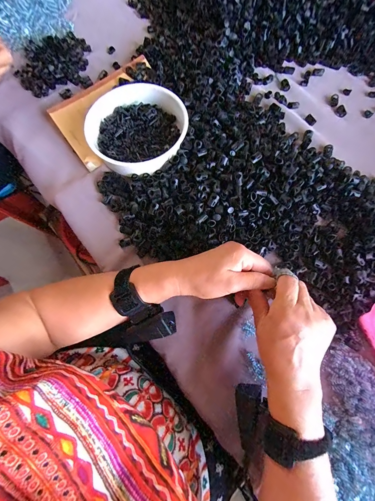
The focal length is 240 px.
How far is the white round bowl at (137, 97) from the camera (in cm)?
40.1
